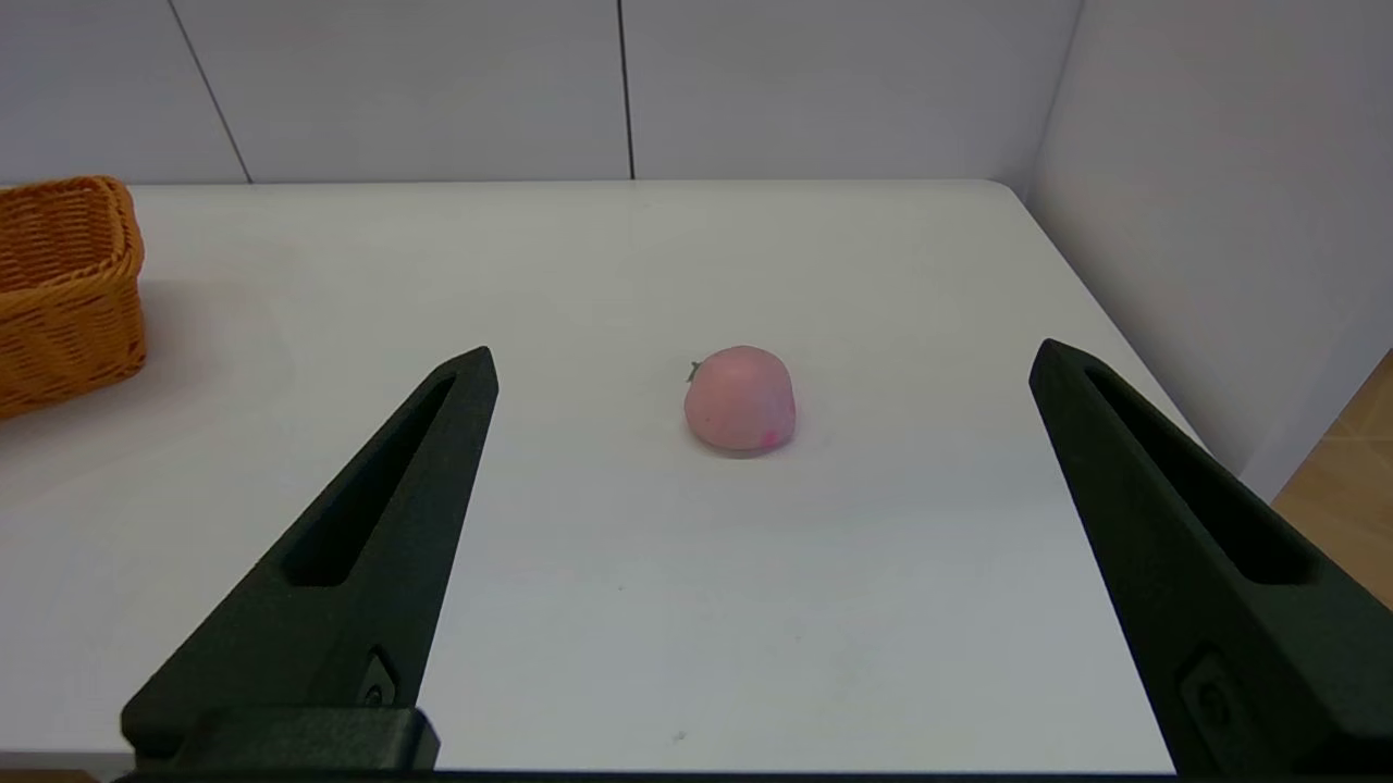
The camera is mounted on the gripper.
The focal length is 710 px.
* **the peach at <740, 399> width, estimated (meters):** 0.06
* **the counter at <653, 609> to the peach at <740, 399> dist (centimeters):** 12
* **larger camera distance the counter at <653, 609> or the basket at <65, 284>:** basket
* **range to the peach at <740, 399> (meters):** 0.38
